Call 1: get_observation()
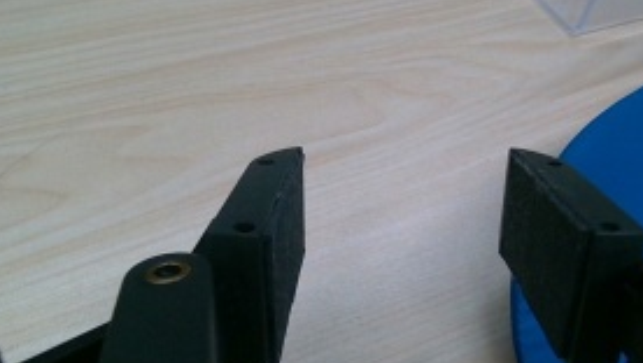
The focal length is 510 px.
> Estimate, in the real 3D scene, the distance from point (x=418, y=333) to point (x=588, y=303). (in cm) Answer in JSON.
{"estimate_cm": 7.6}
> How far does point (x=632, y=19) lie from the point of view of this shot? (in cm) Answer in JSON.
{"estimate_cm": 23.2}
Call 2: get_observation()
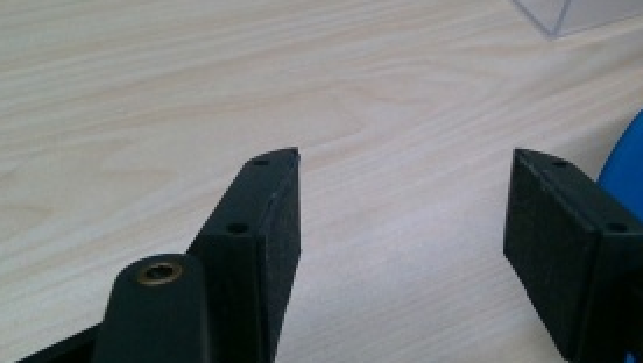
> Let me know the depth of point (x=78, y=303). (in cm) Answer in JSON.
{"estimate_cm": 16.0}
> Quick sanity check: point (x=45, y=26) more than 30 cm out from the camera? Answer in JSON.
{"estimate": false}
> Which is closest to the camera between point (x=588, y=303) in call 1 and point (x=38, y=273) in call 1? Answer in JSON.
{"estimate": "point (x=588, y=303) in call 1"}
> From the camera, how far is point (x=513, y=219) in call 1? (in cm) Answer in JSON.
{"estimate_cm": 10.4}
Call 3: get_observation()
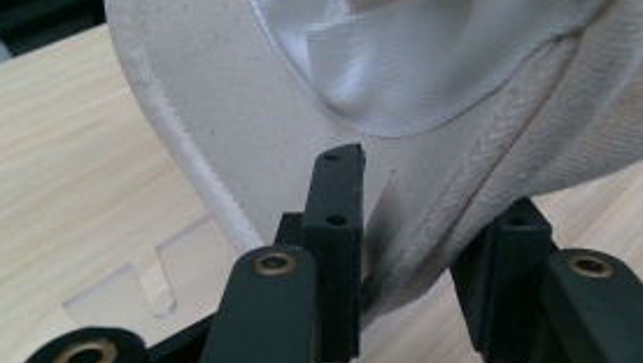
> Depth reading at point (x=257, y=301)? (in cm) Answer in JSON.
{"estimate_cm": 6.8}
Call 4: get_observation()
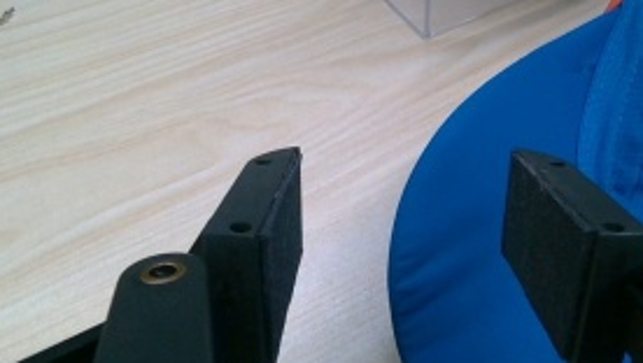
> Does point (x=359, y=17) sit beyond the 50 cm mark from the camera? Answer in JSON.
{"estimate": false}
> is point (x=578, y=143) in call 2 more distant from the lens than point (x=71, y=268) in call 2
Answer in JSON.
{"estimate": true}
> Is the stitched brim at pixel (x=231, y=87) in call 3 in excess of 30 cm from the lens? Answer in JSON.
{"estimate": false}
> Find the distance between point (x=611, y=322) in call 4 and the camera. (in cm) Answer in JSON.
{"estimate_cm": 7.4}
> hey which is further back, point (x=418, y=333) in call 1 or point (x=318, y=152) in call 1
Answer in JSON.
{"estimate": "point (x=318, y=152) in call 1"}
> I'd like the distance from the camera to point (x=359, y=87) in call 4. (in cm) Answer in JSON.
{"estimate_cm": 21.5}
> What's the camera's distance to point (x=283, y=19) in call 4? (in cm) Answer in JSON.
{"estimate_cm": 25.0}
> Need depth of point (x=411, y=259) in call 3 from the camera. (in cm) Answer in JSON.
{"estimate_cm": 8.8}
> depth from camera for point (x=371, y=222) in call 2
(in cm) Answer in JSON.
{"estimate_cm": 17.4}
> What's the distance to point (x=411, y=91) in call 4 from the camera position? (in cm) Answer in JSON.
{"estimate_cm": 21.0}
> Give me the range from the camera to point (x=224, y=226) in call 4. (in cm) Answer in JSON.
{"estimate_cm": 8.1}
